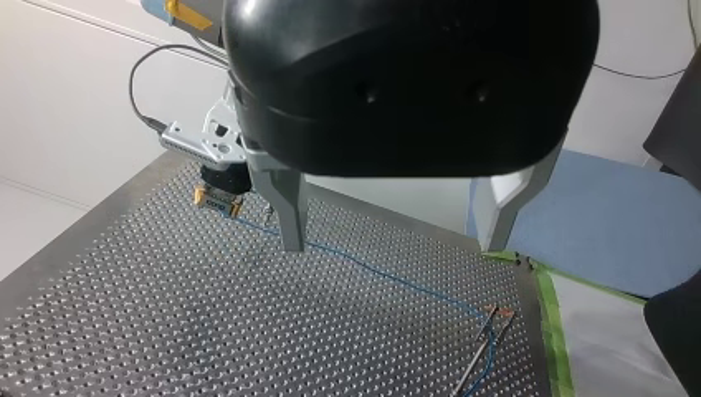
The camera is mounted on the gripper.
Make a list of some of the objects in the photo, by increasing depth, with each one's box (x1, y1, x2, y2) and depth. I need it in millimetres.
1. metal tweezers: [451, 304, 516, 397], 825 mm
2. green tape: [534, 266, 574, 397], 858 mm
3. blue cord: [236, 217, 494, 397], 910 mm

